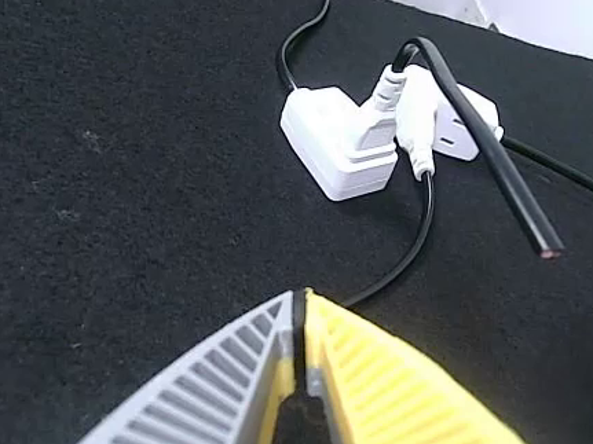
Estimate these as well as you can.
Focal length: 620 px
(1) How far does pixel (x=194, y=3) lie from the point of view of this shot? Use a full sentence.
Solution: Pixel (x=194, y=3) appears at a camera distance of 31.8 cm.
(2) Can you tell me which is farther away, pixel (x=321, y=135) or pixel (x=120, y=426)? Use a full sentence.
Solution: Of pixel (x=321, y=135) and pixel (x=120, y=426), the one farther from the camera is pixel (x=321, y=135).
(3) depth from camera for pixel (x=579, y=228)
Use a full sentence.
Solution: In camera coordinates, pixel (x=579, y=228) has a depth of 28.6 cm.
(4) What's the 3D distance pixel (x=185, y=326) to pixel (x=138, y=184)? Use a full sentence.
Solution: Pixel (x=185, y=326) and pixel (x=138, y=184) sit about 5.9 cm from each other.
(5) Tell which is farther away: pixel (x=185, y=326) or pixel (x=138, y=184). Use a full sentence.
Solution: Of the pair pixel (x=185, y=326) and pixel (x=138, y=184), the one farther out is pixel (x=138, y=184).
(6) Estimate how far from the lens pixel (x=200, y=296) is. Use a full sentence.
Solution: The photo places pixel (x=200, y=296) at a depth of 19.9 cm.
(7) how far apart pixel (x=194, y=3) and pixel (x=321, y=135)
Use a full sentence.
Solution: Pixel (x=321, y=135) lies at a distance from pixel (x=194, y=3) of about 12.4 cm.
